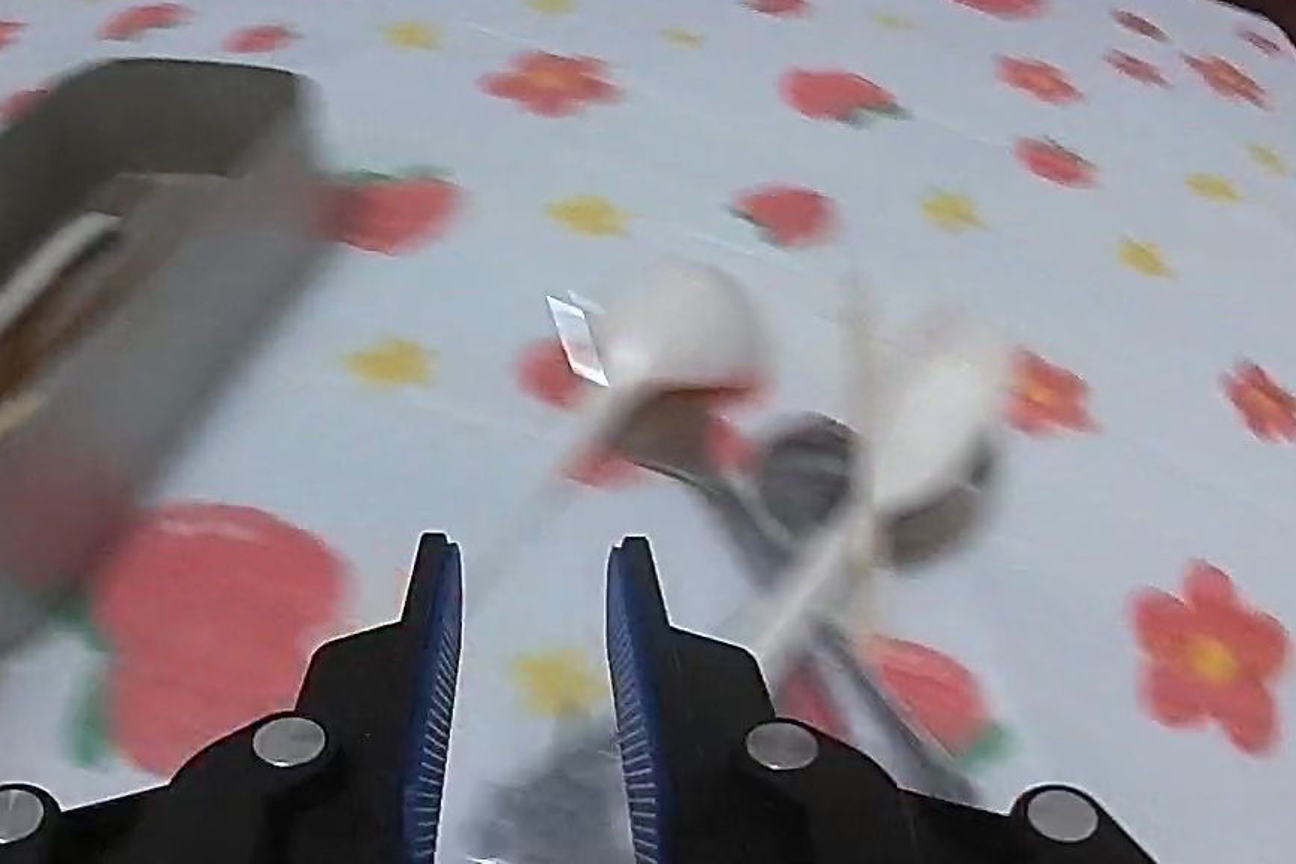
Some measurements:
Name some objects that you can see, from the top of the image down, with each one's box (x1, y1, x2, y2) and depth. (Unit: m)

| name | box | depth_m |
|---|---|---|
| white plastic spoon | [474, 262, 765, 586] | 0.250 |
| white plastic spoon | [744, 312, 1013, 683] | 0.221 |

